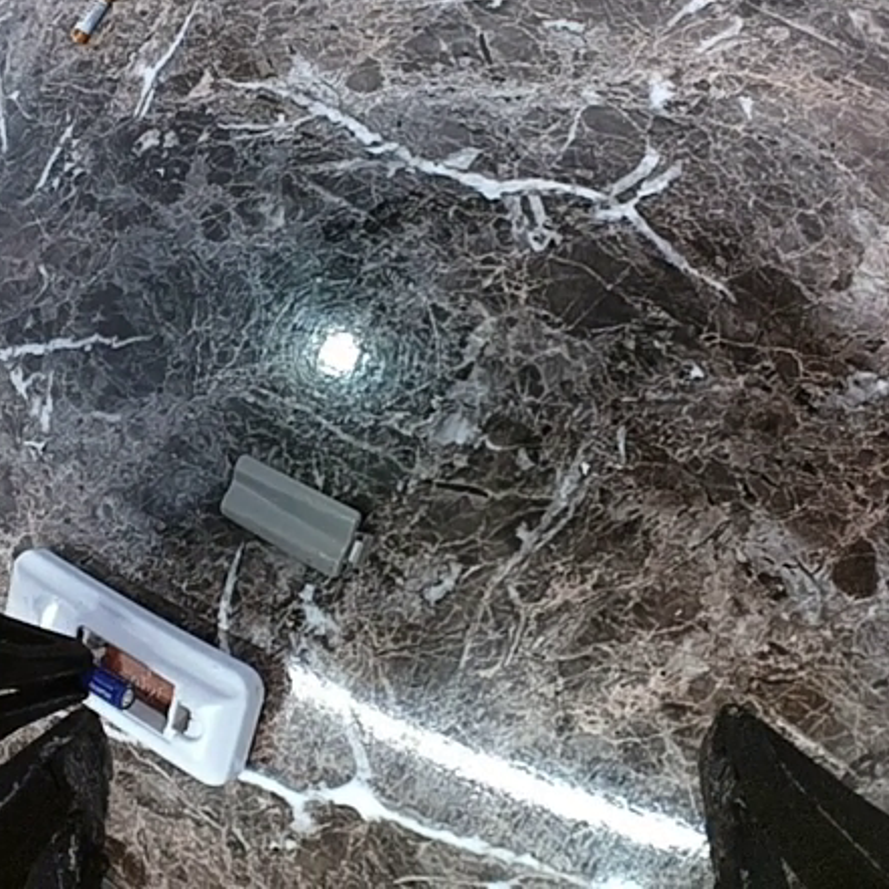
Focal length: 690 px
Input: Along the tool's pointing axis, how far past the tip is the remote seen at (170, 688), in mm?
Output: 96 mm
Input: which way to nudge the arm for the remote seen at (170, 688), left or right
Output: Left
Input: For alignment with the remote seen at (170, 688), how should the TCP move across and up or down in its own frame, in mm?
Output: 84 mm to the left / 99 mm down
